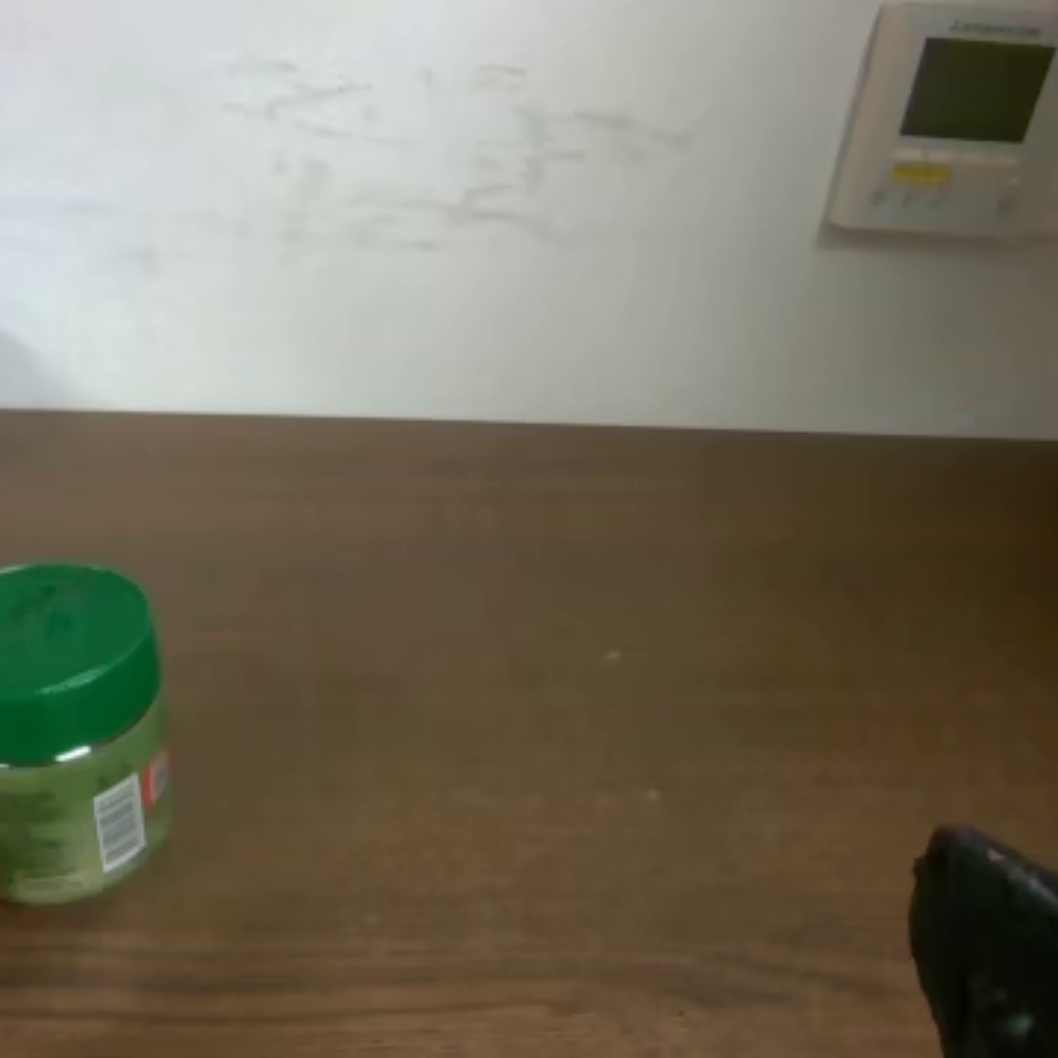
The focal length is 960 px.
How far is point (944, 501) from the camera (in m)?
0.600
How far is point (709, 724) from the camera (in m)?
0.386
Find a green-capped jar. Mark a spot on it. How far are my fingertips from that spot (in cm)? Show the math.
Where the fingertips would meet: pixel (421, 875), depth ≈ 9.5 cm
Green-capped jar: pixel (36, 642), depth ≈ 26.5 cm
Ahead = object depth - fingertip depth = 26.5 - 9.5 = 17.0 cm
Right of the fingertips ≈ -10.8 cm
Down from the fingertips ≈ -0.2 cm
Distance = √(ahead² + right² + down²) = √(17.0² + (-10.8)² + (-0.2)²) = 20.1 cm
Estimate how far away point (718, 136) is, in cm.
57.6
